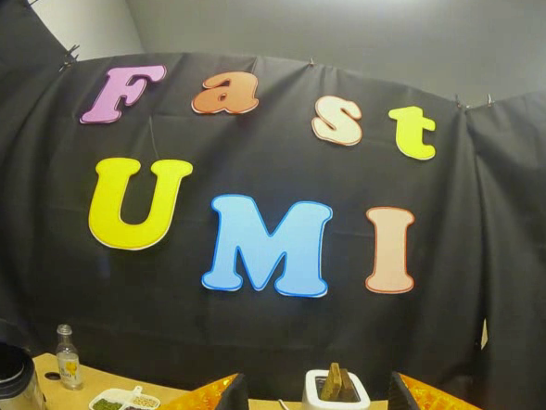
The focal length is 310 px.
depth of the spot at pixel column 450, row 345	72 cm
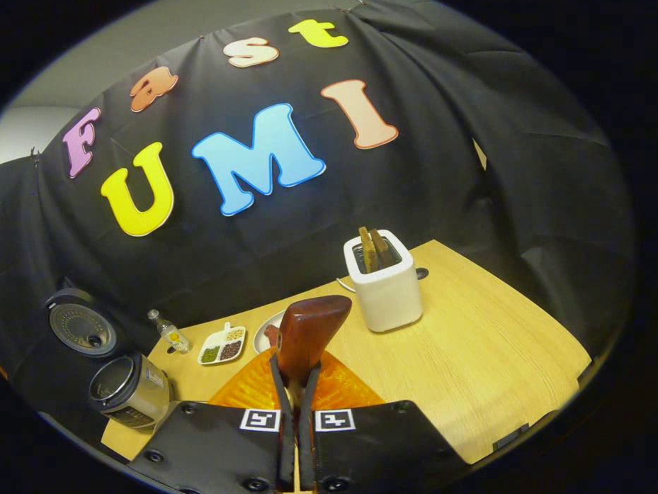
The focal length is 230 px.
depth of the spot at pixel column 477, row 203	73 cm
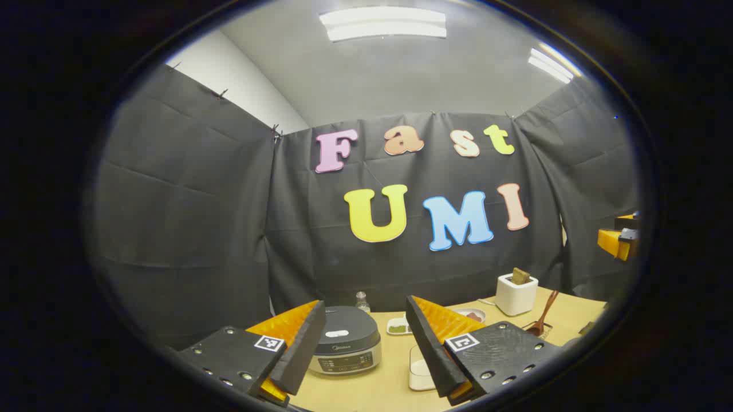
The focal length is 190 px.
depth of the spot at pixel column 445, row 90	194 cm
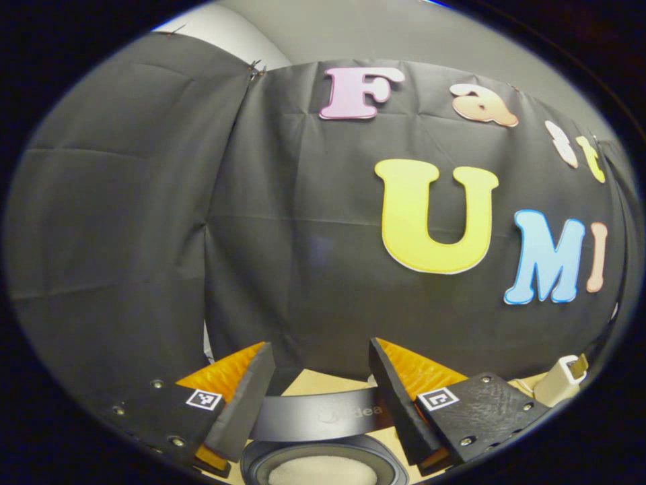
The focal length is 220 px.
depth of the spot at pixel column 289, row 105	66 cm
